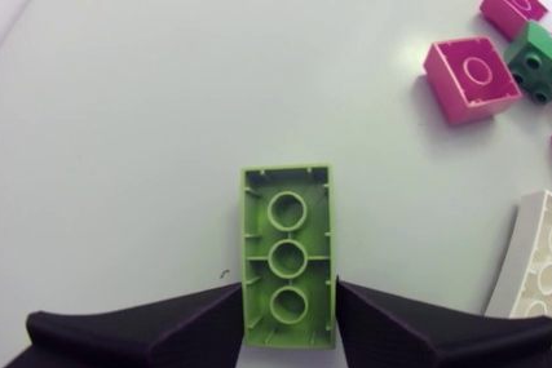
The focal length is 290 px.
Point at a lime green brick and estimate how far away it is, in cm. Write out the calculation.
Location: (287, 233)
Edge pixels: (242, 259), (332, 256)
Span in pixels = √((332 - 242)² + (259 - 256)²) = 90 px
Physical span ≈ 3.0 cm
Distance from the camera = focal length · physical span / span in pixels = 290 · 3.0 / 90 = 9.7 cm
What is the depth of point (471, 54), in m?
0.10
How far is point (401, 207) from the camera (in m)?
0.11
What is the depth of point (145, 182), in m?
0.13
